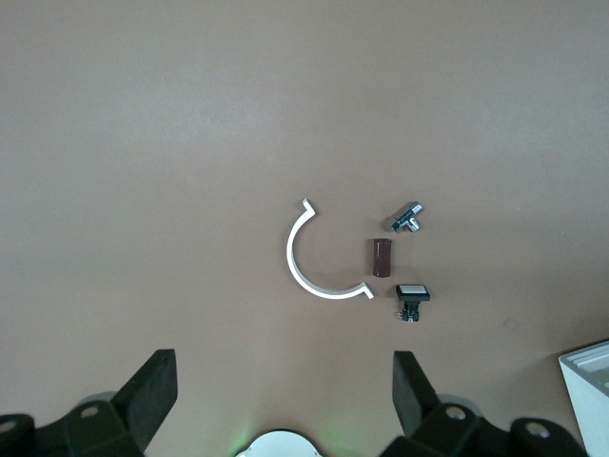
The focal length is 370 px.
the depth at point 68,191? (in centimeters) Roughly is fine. 63 centimeters from the camera.
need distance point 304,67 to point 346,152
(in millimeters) Straight line: 148 millimeters.
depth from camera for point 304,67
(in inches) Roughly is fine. I'd estimate 23 inches.
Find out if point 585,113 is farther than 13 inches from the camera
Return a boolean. True
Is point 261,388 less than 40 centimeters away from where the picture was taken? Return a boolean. False
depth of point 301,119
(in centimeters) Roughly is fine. 59 centimeters, roughly.
